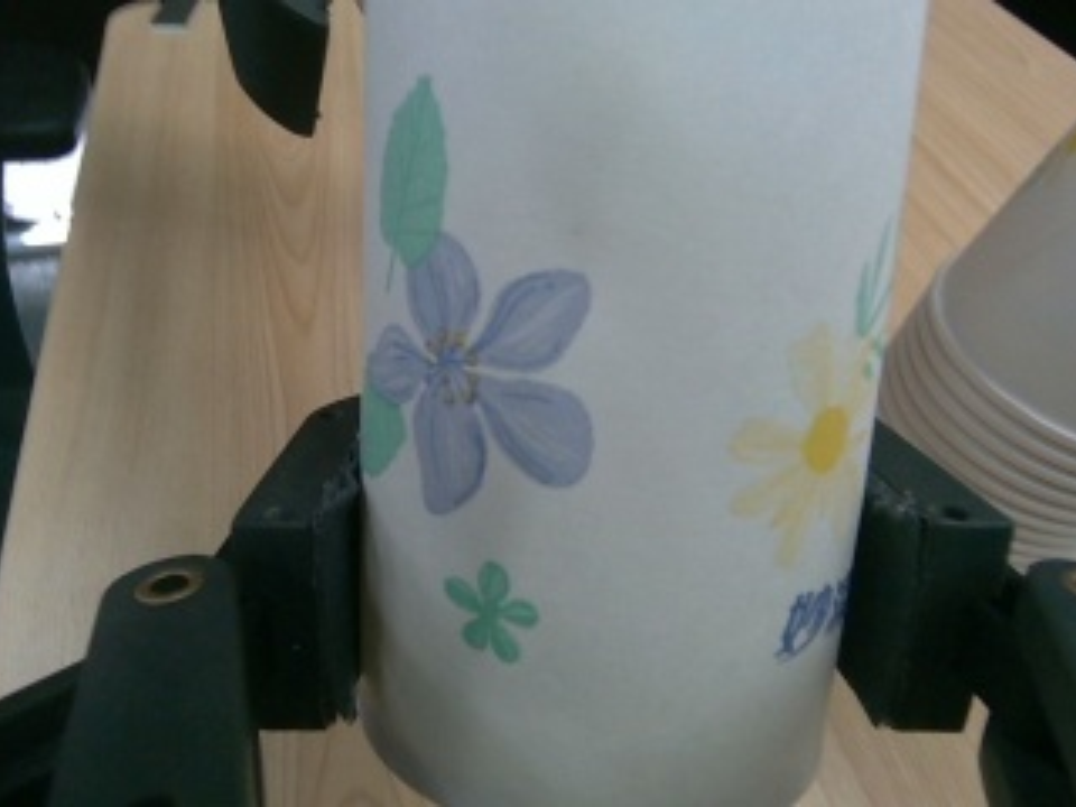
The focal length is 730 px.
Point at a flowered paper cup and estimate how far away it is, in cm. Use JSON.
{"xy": [637, 385], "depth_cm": 5.8}
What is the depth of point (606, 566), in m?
0.06
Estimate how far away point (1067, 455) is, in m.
0.15
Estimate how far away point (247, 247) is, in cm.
32.0
